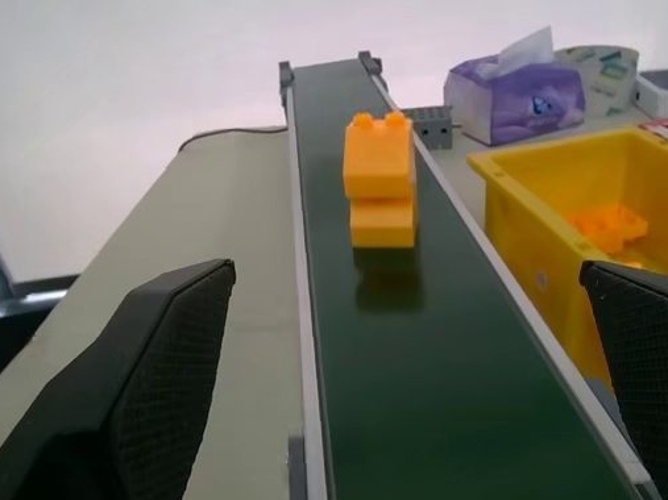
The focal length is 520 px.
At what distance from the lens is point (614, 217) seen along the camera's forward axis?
0.34 meters

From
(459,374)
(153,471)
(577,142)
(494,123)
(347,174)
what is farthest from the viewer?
(494,123)

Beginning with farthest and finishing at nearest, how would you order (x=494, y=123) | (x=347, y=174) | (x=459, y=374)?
(x=494, y=123), (x=347, y=174), (x=459, y=374)

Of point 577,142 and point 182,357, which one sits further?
point 577,142

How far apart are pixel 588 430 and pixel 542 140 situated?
17.08 inches

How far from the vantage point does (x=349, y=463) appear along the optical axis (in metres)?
0.15

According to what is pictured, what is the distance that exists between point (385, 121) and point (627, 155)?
19.7 cm

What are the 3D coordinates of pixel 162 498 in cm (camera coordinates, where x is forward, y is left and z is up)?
(7.0, 2.2, -3.3)

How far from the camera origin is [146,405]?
66mm

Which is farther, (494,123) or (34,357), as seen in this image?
(494,123)

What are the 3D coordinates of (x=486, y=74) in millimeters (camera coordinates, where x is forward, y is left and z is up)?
(527, -159, 183)

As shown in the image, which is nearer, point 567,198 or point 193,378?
point 193,378

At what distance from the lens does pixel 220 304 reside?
3.88 inches

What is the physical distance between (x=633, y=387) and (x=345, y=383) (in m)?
0.10

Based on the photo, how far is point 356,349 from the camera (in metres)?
0.19

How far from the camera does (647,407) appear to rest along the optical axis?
0.259 ft

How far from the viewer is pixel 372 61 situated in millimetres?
613

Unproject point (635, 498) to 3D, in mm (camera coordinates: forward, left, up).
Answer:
(129, -77, -63)

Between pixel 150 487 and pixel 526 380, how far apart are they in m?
0.13

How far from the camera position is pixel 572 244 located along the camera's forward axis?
0.22 meters

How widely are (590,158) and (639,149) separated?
30 millimetres

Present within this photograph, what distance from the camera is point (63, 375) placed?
65mm

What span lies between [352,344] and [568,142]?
22.7 centimetres
